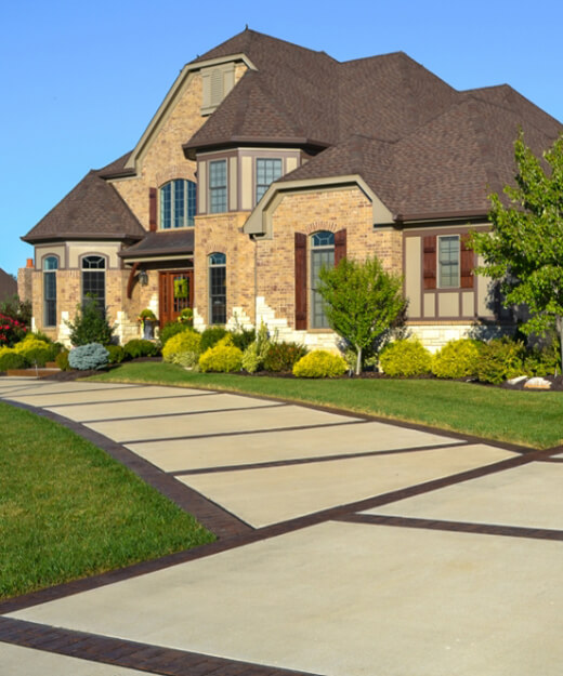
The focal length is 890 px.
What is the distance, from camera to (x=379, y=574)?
645cm

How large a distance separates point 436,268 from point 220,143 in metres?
8.76

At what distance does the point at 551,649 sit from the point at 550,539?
98.6 inches

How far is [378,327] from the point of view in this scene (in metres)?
24.1

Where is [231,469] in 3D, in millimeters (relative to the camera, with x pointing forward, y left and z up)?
(11078, 625, -1639)

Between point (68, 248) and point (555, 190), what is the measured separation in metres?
19.6

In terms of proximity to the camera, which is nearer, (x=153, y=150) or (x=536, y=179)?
(x=536, y=179)

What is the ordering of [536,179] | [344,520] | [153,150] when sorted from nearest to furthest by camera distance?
[344,520] < [536,179] < [153,150]

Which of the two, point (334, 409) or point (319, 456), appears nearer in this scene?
point (319, 456)

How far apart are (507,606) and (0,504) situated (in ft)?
18.7

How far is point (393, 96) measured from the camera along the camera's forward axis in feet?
106

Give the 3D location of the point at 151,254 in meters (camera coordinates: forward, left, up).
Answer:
(32.44, 4.74, 3.03)

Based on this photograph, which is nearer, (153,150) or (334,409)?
(334,409)

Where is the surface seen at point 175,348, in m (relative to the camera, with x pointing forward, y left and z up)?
(28.36, 3.35, -0.34)

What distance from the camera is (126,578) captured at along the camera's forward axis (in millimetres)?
6633

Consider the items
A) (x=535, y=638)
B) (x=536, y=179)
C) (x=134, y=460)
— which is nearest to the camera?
(x=535, y=638)

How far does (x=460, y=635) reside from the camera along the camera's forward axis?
5.17 m

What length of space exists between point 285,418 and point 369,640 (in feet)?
35.8

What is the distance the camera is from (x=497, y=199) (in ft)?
68.7

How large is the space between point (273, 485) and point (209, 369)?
16018mm

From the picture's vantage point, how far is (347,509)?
8727mm

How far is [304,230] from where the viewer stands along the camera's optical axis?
26.8 metres

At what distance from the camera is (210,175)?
29.9m
